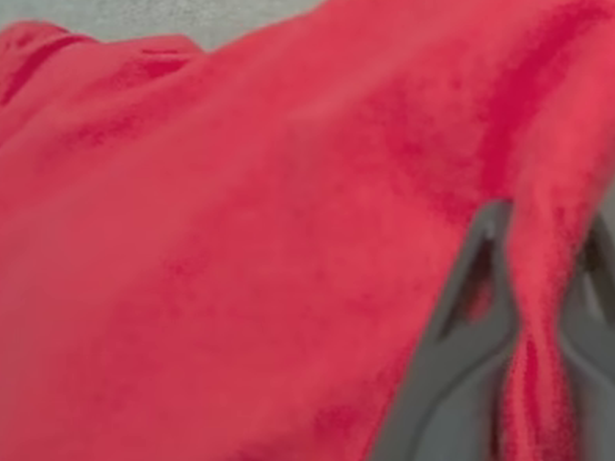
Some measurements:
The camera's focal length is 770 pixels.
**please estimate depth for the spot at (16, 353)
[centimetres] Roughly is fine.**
15 cm.

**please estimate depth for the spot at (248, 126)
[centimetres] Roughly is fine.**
16 cm.

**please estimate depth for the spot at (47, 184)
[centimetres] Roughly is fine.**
19 cm.

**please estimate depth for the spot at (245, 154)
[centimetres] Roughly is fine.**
16 cm.

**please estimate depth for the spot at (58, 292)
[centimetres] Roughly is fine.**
16 cm.

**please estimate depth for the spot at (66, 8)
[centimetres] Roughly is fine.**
32 cm.

